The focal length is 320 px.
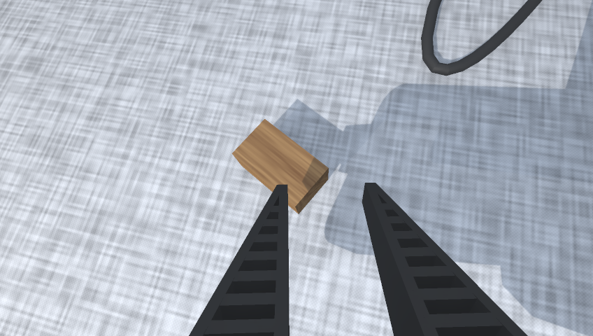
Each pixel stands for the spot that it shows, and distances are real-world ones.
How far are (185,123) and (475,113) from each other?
16.6cm

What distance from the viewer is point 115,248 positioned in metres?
0.170

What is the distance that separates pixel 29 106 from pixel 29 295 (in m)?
0.117

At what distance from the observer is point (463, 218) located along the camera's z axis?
0.159 m

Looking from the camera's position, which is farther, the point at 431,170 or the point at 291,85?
the point at 291,85

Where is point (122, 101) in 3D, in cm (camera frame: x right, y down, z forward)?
(-10.9, -4.1, 19.9)

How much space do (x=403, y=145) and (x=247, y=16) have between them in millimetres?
133

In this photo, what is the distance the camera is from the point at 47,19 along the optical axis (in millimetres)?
227

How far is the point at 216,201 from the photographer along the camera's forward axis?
17.3 cm

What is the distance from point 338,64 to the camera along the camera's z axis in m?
0.193

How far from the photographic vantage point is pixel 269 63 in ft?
0.650

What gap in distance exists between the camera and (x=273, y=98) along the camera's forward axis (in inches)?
7.49

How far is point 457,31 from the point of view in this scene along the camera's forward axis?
193 millimetres

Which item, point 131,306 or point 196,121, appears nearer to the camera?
point 131,306

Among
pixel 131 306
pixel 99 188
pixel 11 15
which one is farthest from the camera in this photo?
pixel 11 15

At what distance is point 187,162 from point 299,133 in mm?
67

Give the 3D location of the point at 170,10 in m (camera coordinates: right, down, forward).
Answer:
(-0.087, -0.109, 0.219)

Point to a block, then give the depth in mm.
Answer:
(282, 164), 155 mm
